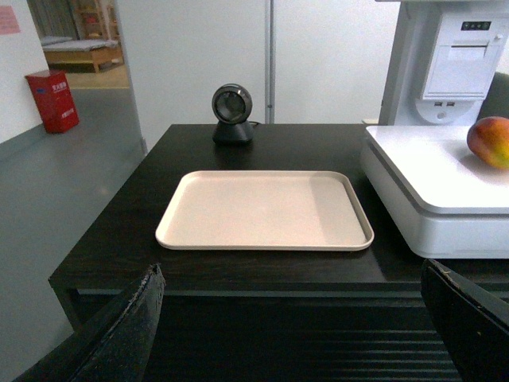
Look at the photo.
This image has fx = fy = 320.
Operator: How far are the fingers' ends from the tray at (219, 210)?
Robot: 16.7 in
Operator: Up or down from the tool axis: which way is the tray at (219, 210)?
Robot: down
